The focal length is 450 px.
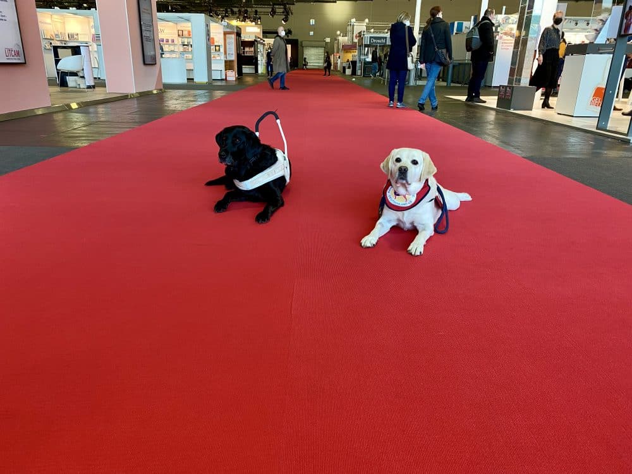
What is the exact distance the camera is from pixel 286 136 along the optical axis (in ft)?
22.0

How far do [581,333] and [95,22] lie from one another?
23.1 m

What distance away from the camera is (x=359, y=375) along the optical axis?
167 centimetres

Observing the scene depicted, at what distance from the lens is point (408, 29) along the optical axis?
9961mm

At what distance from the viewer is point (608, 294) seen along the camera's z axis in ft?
7.57

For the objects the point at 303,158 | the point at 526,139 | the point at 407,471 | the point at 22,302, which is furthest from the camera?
the point at 526,139

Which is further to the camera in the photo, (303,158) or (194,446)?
(303,158)

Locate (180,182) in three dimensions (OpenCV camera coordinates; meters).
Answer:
(-1.26, -0.51, 4.18)

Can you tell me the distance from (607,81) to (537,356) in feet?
25.0

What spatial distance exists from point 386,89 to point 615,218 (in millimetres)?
15782

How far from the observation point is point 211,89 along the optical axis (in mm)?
16672

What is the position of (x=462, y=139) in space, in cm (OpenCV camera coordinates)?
(224, -149, 686)

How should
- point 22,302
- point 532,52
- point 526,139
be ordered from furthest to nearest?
point 532,52 → point 526,139 → point 22,302

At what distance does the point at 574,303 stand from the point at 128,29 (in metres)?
13.6

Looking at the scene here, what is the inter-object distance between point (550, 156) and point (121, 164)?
17.2 feet

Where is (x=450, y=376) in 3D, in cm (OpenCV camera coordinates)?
(50, 52, 167)

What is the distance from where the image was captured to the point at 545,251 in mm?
2822

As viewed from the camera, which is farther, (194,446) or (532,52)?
(532,52)

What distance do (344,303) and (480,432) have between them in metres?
0.90

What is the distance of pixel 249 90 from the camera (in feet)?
52.8

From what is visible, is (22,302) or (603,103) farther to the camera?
(603,103)

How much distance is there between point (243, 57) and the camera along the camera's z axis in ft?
124

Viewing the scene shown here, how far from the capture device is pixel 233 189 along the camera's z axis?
377 cm
